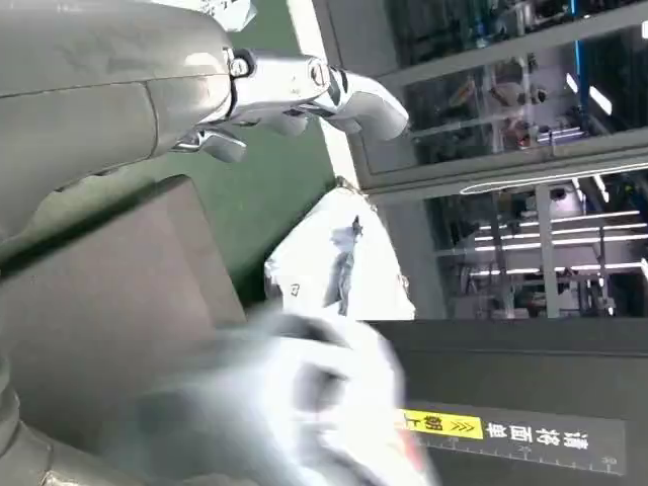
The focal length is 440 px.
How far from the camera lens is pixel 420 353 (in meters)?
0.34

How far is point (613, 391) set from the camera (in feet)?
0.97

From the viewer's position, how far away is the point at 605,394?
0.978 feet

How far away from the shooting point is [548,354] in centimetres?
30.1

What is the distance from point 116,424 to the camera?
30.1 cm

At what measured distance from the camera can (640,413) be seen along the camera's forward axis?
0.971ft
